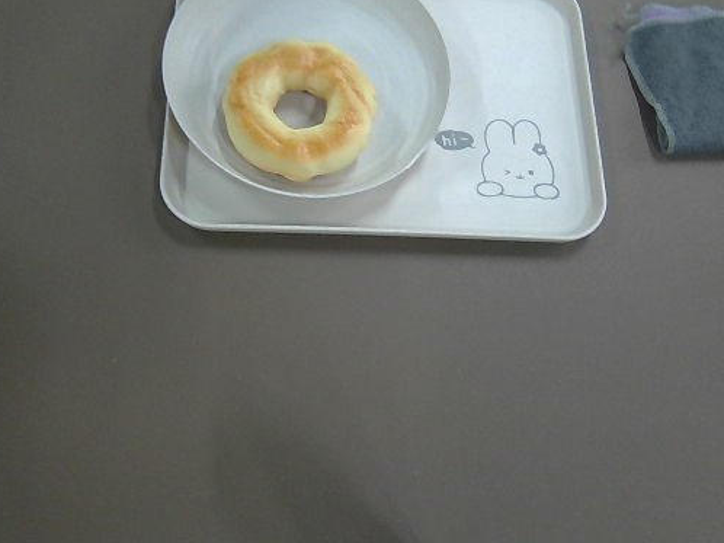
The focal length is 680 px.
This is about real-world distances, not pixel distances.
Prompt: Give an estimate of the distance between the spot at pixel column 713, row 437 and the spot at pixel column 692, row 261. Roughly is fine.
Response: around 122 mm

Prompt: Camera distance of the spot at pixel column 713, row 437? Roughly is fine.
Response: around 440 mm

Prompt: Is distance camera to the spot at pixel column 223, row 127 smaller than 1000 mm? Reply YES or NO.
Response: YES

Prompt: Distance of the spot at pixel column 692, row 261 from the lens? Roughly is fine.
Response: around 481 mm

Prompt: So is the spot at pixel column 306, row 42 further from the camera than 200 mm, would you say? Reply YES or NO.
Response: YES

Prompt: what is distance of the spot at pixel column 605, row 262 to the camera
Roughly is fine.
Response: around 474 mm

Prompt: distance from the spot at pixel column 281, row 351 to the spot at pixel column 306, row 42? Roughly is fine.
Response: around 215 mm

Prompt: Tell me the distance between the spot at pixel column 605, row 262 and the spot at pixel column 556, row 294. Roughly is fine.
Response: around 45 mm

